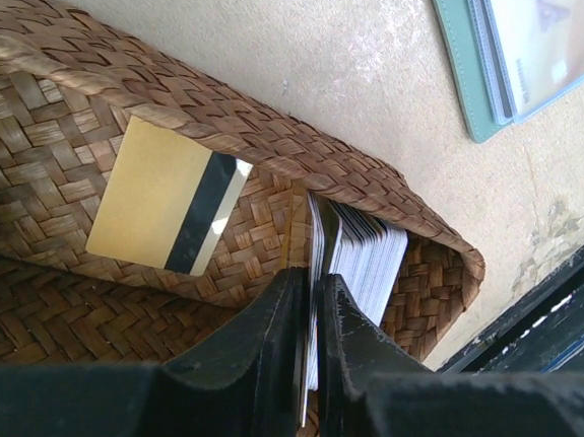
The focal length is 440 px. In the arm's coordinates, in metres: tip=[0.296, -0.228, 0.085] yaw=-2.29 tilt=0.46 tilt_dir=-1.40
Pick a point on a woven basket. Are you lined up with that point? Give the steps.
Woven basket: at (69, 76)
Going straight down, the gripper lands at: (273, 190)
Offset right in the image: about -0.056 m
Offset up in the image: about 0.070 m
Image right, in the arm's axes = (cos(yaw), sin(yaw)) = (cos(-2.29), sin(-2.29)) = (-0.659, -0.752)
Image up, in the arm's axes = (-sin(yaw), cos(yaw)) = (0.752, -0.659)
Move = offset right * image right + offset up * image up = -0.056 * (-0.659, -0.752) + 0.070 * (0.752, -0.659) = (0.090, -0.004) m
Target = tip + move = (0.296, -0.228) + (0.090, -0.004) = (0.386, -0.232) m
Distance to move = sqrt(0.090^2 + (-0.004)^2) = 0.090 m
Lined up (within 0.02 m)? 0.090 >= 0.02, so no
